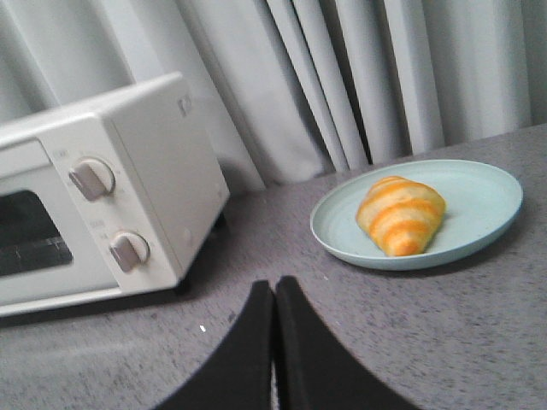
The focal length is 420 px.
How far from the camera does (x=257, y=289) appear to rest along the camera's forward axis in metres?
0.10

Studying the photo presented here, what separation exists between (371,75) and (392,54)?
4.2 cm

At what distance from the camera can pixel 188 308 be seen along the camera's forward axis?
417 millimetres

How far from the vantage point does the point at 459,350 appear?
27.9 centimetres

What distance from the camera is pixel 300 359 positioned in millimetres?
74

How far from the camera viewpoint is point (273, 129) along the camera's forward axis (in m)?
0.63

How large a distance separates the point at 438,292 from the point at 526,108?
377 millimetres

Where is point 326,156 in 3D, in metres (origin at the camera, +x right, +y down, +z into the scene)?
(0.078, -0.062, 0.654)

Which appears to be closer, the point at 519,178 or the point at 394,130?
the point at 519,178

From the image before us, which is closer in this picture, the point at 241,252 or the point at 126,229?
the point at 126,229

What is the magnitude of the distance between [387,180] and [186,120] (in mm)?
239

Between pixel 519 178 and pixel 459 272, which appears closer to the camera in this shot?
pixel 459 272

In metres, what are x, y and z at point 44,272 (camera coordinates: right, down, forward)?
(-0.246, 0.081, 0.447)

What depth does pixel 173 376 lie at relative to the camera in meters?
0.34

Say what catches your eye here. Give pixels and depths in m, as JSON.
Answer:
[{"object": "pale blue-green plate", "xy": [479, 184], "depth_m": 0.440}, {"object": "bread", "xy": [400, 214], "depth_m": 0.378}]

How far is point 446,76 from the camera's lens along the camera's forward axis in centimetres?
58.1

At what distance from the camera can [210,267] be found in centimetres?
47.6

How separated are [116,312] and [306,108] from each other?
377 mm
